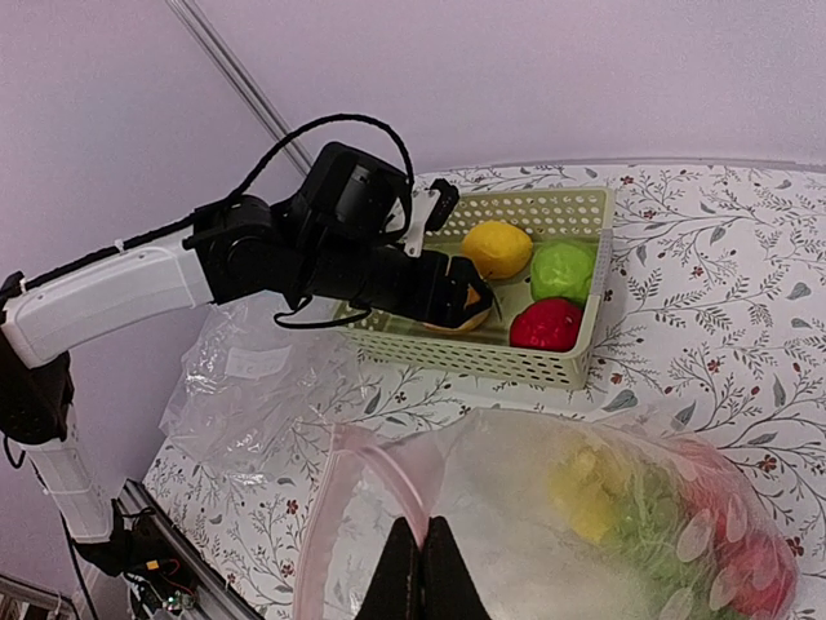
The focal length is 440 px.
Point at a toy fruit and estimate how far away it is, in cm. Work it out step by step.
Position in the image: (497, 246)
Endpoints: (475, 226), (519, 270)
Apparent size = sqrt((519 - 475)^2 + (270 - 226)^2) = 62 px
Physical size: about 7.1 cm
Depth = focal length * physical size / apparent size = 440 * 7.1 / 62 = 50.4 cm
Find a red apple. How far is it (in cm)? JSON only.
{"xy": [549, 323], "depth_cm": 37.0}
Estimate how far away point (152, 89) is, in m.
0.62
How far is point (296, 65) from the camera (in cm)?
67.9
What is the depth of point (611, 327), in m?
0.42
